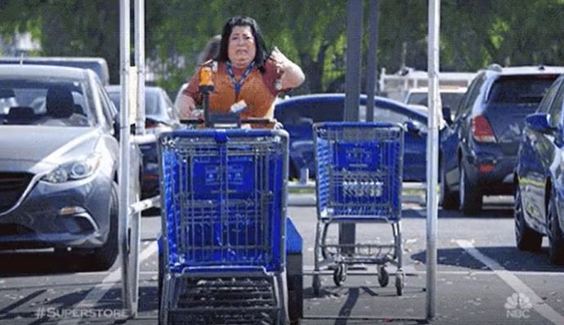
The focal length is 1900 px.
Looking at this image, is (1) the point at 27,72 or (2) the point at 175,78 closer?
(1) the point at 27,72

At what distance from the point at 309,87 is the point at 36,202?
33.6 ft

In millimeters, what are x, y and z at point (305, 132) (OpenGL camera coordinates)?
(305, 391, -24859)

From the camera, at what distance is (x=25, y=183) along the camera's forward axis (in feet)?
45.7

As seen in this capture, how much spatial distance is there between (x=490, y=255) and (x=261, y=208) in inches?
268

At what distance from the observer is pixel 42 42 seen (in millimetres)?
29641

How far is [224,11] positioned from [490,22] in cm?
434

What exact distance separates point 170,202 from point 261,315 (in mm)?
978

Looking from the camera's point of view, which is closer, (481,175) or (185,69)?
(481,175)

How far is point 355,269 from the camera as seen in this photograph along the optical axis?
1345 centimetres

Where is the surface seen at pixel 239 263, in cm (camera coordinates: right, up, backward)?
(-22, -52, -977)

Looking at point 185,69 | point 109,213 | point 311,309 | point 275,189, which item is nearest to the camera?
point 275,189

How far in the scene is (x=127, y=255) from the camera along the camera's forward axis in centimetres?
1146

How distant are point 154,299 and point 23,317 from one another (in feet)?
3.97

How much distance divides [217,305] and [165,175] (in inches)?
35.2

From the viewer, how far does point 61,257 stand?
51.6 ft

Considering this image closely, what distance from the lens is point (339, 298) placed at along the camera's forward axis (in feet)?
41.2

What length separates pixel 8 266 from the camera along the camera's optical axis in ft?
49.1

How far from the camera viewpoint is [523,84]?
2209cm

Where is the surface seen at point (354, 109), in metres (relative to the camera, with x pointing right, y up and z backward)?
(0.53, 0.39, -13.81)

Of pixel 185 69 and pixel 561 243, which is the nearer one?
pixel 561 243

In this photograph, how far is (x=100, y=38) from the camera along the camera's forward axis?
2909 centimetres

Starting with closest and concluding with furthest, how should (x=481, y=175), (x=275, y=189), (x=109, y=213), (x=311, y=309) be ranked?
(x=275, y=189) < (x=311, y=309) < (x=109, y=213) < (x=481, y=175)
